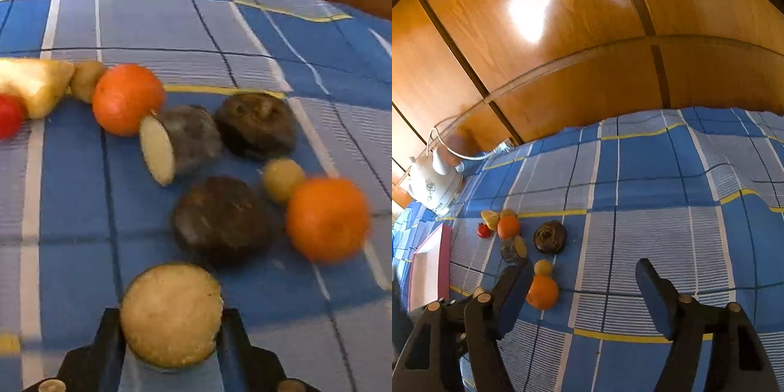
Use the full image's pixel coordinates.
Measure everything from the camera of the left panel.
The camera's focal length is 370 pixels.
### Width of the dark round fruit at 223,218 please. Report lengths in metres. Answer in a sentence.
The width across the dark round fruit at 223,218 works out to 0.040 m.

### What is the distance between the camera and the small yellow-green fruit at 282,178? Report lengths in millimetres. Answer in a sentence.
The distance from the camera to the small yellow-green fruit at 282,178 is 175 mm.

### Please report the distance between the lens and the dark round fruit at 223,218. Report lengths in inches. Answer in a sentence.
The dark round fruit at 223,218 sits 5.8 in from the camera.

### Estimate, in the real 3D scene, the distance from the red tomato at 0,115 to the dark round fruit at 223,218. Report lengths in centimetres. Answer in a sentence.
A string stretched from the red tomato at 0,115 to the dark round fruit at 223,218 would measure 12.5 cm.

